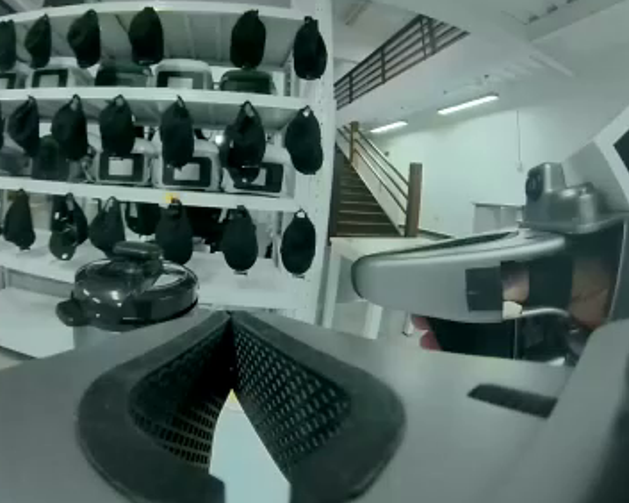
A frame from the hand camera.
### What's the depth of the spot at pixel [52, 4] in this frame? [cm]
I'd say 50.5 cm.

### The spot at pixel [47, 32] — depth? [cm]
Somewhere near 49.9 cm.

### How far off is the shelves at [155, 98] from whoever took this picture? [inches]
Roughly 31.5 in.

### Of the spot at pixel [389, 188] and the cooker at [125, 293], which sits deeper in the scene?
Probably the spot at pixel [389, 188].

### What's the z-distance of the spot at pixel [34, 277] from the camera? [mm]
1252 mm.

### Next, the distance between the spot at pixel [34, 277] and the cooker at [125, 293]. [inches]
That's roughly 71.8 in.

